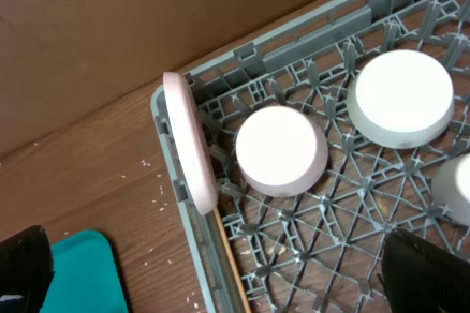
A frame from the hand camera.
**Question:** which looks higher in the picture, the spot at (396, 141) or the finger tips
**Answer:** The spot at (396, 141).

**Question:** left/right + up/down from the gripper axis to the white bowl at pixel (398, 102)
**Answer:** Right by 0.199 m, then down by 0.071 m.

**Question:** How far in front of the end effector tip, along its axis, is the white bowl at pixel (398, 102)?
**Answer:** About 0.283 m.

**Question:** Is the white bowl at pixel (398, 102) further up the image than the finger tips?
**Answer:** Yes.

